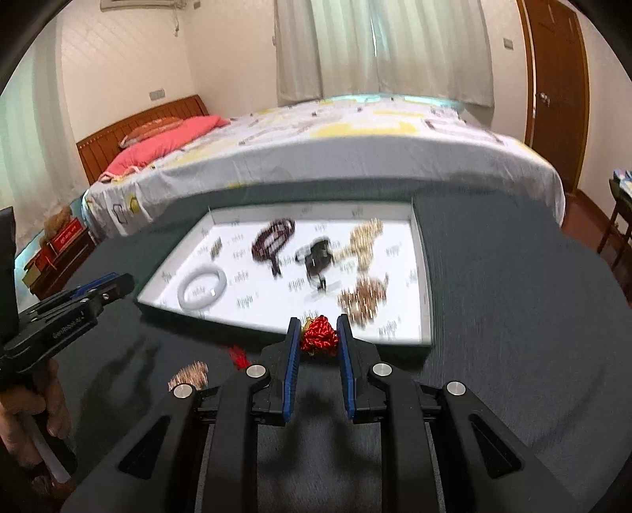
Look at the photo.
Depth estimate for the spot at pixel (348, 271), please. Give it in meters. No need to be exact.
Approximately 0.26 meters
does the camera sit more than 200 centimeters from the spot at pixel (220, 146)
No
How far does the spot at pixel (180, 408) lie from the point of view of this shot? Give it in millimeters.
Approximately 53 millimeters
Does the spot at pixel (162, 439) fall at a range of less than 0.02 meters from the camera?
No
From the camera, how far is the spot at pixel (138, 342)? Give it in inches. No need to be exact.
Approximately 9 inches
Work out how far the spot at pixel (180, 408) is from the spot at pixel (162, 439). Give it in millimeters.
Approximately 12 millimeters
